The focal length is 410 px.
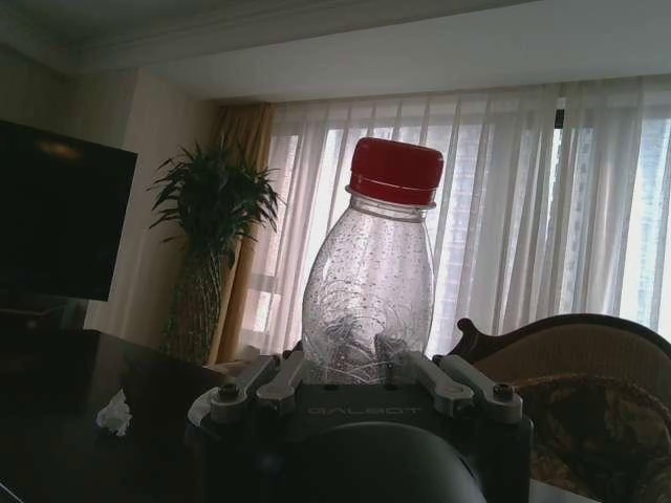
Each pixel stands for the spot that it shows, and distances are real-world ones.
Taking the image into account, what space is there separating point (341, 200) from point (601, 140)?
151.1cm

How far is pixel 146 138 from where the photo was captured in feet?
9.10

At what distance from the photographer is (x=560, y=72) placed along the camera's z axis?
6.704 ft

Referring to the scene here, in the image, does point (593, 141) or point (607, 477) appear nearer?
point (607, 477)

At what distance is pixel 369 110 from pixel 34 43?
231.4 centimetres

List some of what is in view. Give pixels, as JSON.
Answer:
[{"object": "clear red-capped bottle", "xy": [369, 294]}]

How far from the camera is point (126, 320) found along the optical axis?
2825 mm

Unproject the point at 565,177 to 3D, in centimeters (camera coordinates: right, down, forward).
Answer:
(126.7, -41.5, 220.7)

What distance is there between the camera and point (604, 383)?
1.30m

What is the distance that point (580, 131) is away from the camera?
2.21 metres

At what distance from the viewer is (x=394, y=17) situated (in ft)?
5.94

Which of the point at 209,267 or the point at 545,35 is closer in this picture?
the point at 545,35

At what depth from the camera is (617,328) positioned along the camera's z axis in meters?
1.50

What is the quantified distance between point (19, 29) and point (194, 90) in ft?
3.71

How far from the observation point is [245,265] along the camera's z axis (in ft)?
9.89

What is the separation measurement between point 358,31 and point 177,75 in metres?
1.41

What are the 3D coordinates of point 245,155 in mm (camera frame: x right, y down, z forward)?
(-640, -737, 3057)
